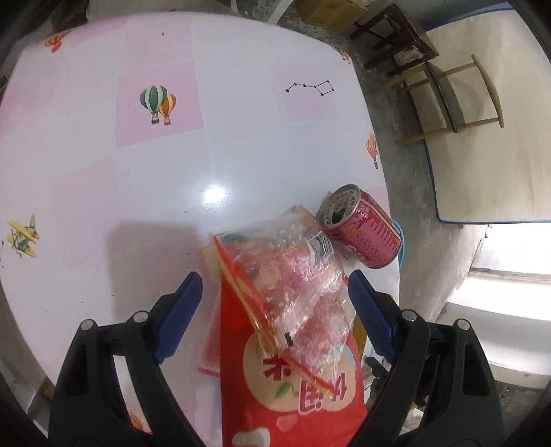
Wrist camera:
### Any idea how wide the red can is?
Approximately 0.058 m

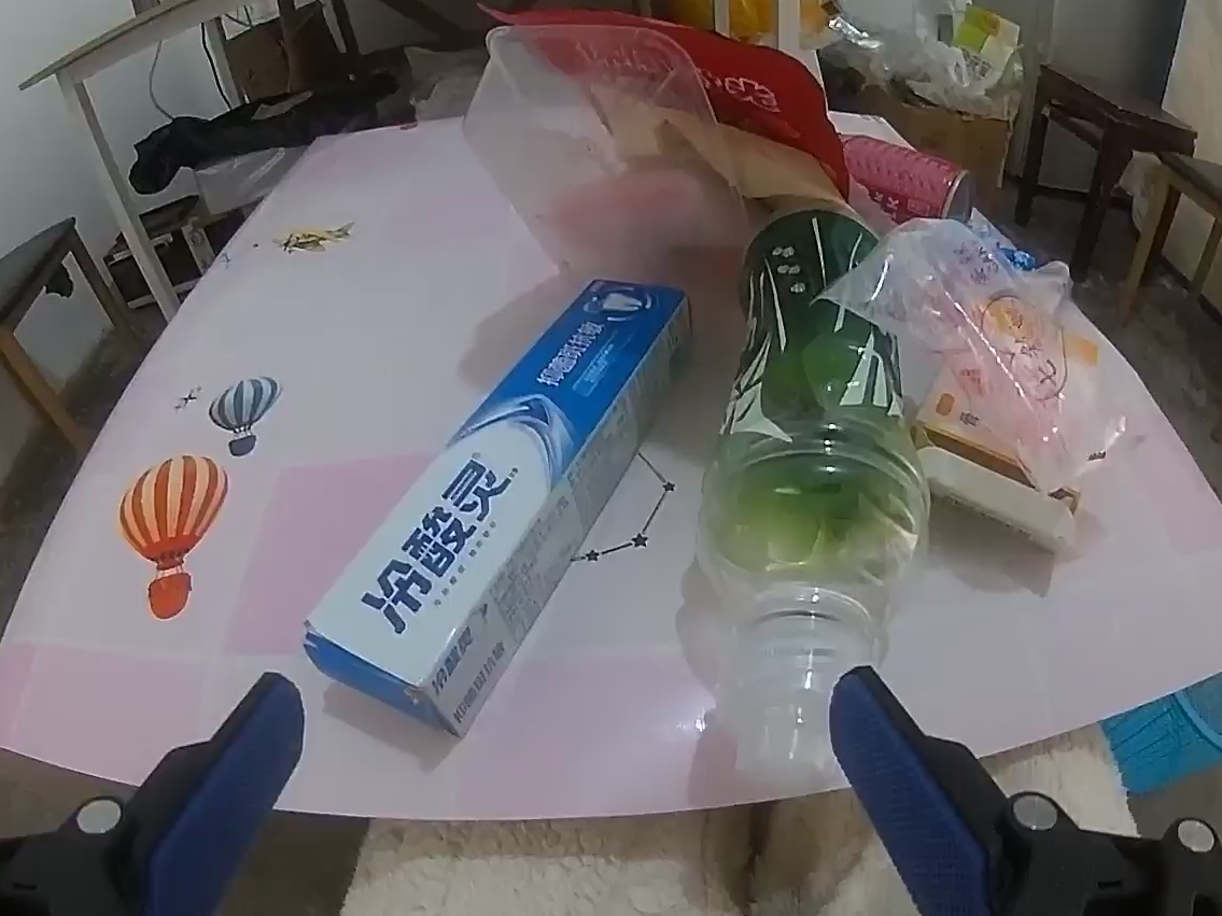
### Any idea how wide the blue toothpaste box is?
Approximately 0.057 m

